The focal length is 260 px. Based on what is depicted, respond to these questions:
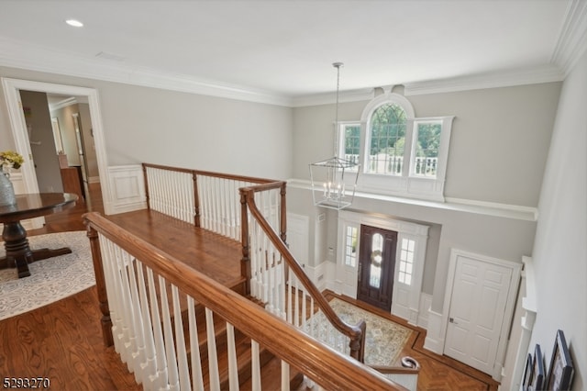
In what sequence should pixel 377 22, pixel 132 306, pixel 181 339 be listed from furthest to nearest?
pixel 377 22, pixel 132 306, pixel 181 339

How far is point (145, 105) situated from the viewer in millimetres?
4672

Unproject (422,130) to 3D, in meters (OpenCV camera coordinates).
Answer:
(2.82, -1.41, 5.61)

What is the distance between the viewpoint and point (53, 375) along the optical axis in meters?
1.65

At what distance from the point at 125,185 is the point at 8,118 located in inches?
65.9

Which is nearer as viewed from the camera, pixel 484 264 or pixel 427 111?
pixel 484 264

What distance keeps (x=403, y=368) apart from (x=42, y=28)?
5.50 meters

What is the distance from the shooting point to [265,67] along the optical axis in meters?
4.29

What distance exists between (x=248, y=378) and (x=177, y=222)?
2.90 m

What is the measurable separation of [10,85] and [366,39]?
4.77m

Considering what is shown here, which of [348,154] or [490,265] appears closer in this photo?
[490,265]

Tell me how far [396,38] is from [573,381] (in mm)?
3298

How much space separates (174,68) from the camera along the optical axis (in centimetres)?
443

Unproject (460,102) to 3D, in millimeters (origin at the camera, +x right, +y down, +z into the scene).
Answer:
(3272, -1820, 5020)

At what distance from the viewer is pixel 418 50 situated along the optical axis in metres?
3.44

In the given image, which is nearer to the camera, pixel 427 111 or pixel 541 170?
pixel 541 170

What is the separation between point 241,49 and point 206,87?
89.9 inches

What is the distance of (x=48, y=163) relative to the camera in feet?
19.1

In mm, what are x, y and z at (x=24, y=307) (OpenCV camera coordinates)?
(-2375, 983, 2266)

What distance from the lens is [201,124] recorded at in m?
5.49

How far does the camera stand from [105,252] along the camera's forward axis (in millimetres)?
1515

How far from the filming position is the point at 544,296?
8.16ft

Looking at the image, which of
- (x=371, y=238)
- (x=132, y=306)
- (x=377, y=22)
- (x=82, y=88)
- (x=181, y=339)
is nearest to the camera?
(x=181, y=339)
